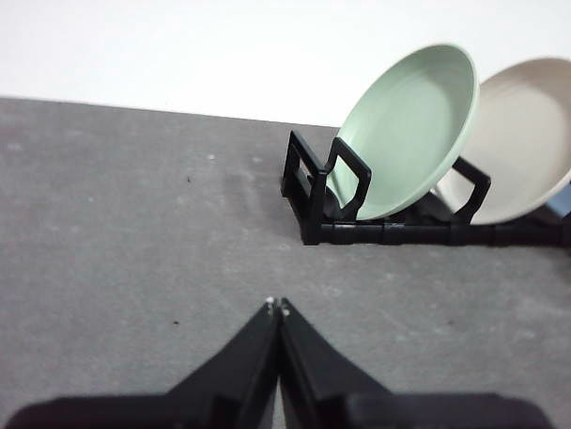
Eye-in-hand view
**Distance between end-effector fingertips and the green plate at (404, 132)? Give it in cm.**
Estimated at 38.6 centimetres.

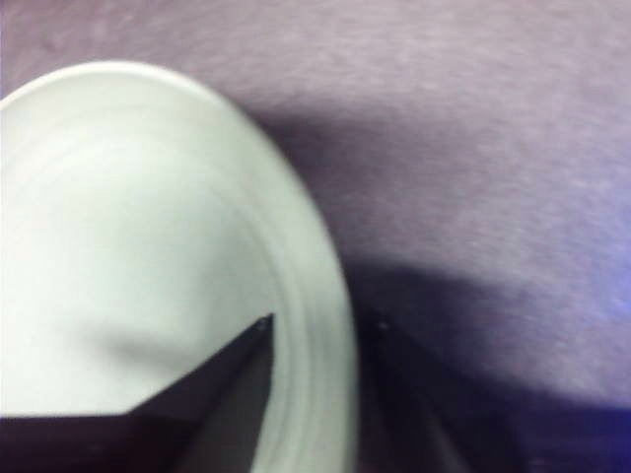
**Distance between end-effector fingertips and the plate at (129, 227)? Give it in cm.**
Estimated at 8.0 centimetres.

